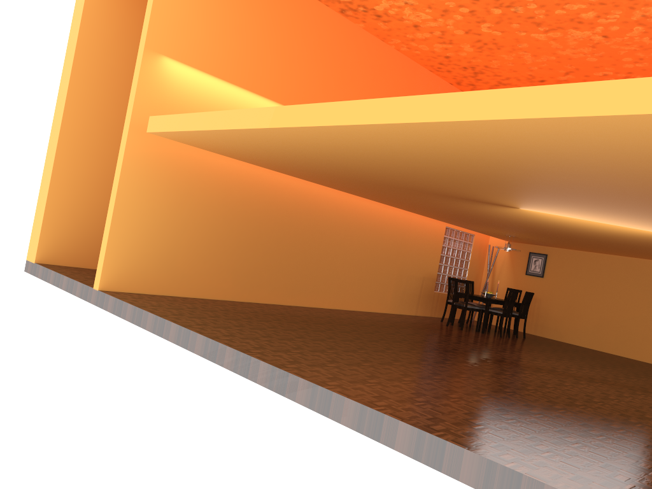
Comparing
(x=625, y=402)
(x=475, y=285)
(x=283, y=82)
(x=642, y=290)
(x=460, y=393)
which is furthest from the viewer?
(x=475, y=285)

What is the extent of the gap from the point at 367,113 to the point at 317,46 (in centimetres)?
455

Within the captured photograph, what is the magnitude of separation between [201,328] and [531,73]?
22.3 ft

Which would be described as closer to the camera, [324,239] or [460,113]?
[460,113]

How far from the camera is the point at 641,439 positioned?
380 cm

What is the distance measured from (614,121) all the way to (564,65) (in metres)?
6.39

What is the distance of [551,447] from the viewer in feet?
10.5

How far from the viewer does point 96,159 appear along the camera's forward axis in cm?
786

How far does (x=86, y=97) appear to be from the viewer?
25.1ft

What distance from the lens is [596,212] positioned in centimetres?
556

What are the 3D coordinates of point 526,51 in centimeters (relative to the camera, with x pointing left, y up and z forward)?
(-287, 277, 809)

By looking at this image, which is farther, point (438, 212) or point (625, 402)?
point (438, 212)

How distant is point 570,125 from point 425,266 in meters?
7.46

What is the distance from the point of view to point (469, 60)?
881cm

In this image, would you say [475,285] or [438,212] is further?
[475,285]

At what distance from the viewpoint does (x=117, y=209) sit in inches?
239

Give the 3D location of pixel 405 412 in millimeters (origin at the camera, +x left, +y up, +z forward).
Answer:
(-471, -1001, 3357)

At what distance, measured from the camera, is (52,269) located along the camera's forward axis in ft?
23.3

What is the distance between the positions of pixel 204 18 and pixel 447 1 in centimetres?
300

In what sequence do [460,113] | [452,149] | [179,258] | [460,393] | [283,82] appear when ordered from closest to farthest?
[460,113]
[452,149]
[460,393]
[179,258]
[283,82]

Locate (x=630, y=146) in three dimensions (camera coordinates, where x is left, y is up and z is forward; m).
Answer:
(-1.64, 0.53, 3.05)

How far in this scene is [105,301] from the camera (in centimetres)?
589

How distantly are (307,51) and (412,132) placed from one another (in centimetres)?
452
